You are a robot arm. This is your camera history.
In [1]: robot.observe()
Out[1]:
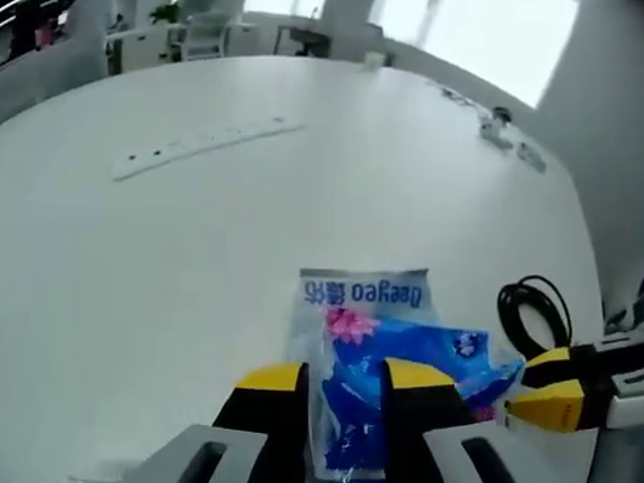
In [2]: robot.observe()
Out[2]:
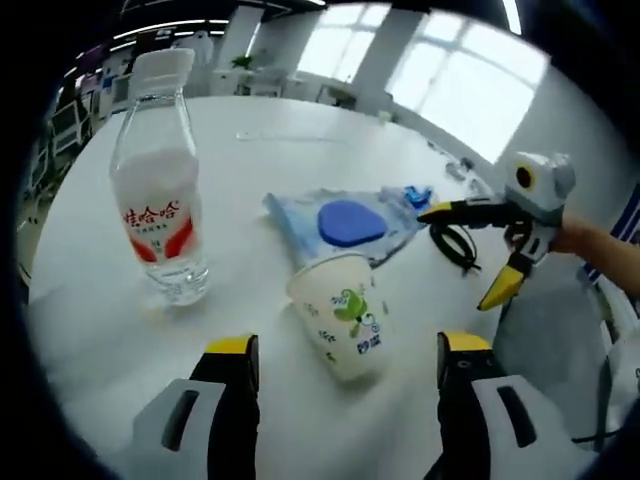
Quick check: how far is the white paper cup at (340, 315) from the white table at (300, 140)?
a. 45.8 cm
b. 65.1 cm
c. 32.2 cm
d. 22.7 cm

a.

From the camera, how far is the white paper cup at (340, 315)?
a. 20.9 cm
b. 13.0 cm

b.

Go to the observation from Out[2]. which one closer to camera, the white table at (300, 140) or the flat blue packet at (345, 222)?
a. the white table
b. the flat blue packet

b.

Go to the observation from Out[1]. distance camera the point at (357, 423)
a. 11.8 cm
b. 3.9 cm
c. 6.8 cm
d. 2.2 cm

a.

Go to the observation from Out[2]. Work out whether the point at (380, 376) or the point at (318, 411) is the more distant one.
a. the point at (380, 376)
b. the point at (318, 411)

a.

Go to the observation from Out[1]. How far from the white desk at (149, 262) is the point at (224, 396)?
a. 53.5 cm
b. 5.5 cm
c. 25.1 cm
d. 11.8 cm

d.

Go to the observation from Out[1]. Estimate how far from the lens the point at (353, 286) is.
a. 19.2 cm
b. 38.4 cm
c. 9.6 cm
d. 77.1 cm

a.

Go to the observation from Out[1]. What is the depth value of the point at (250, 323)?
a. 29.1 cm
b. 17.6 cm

b.

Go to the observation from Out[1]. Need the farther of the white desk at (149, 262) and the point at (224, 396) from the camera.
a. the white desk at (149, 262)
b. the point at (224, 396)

a.

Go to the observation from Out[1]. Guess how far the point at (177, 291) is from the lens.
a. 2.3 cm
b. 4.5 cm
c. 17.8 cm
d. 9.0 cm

c.

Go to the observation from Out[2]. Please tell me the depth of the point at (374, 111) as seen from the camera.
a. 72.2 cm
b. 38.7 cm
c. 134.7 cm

c.

